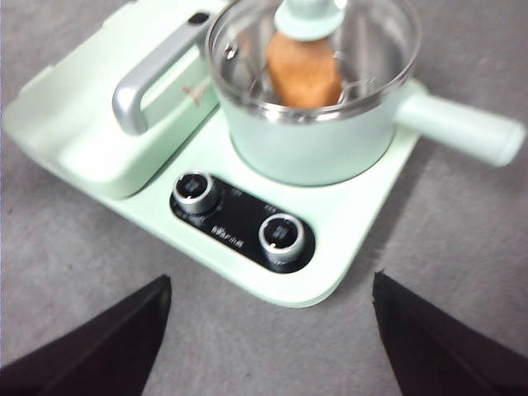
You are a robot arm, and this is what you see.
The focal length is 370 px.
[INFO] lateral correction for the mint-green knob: right
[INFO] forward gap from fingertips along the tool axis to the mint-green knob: 18.0 centimetres
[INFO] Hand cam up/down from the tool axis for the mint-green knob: up
